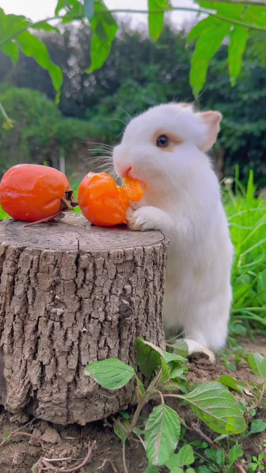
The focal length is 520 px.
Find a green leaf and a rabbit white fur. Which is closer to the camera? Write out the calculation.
Green leaf: at (206, 52), depth: about 46.6 cm
Rabbit white fur: at (183, 218), depth: about 40.9 cm
Depths: 40.9 < 46.6
Closer: rabbit white fur
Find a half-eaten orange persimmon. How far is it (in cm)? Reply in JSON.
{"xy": [106, 198], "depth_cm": 38.6}
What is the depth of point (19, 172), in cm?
38.8
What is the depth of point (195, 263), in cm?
43.6
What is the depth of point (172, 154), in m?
0.42
